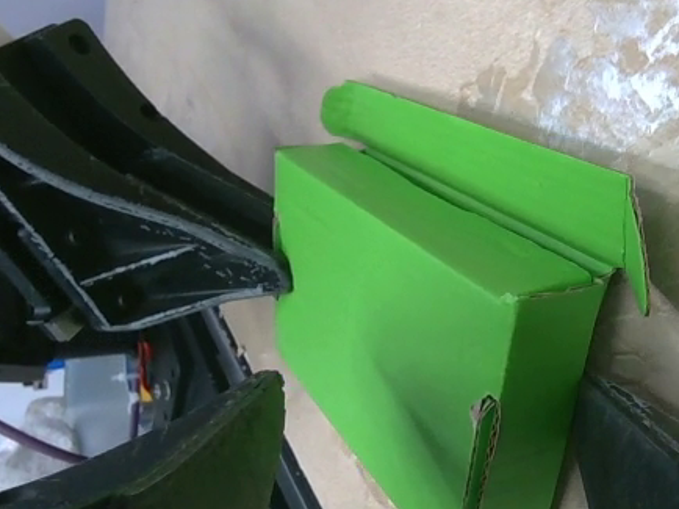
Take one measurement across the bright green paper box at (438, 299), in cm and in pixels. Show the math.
Physical size ≈ 10.3 cm
Edge pixels: (376, 480), (495, 134)
Size in pixels = √((495 - 376)² + (480 - 134)²) = 366 px
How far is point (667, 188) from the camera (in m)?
0.131
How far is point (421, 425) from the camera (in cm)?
15.4
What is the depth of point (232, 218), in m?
0.229
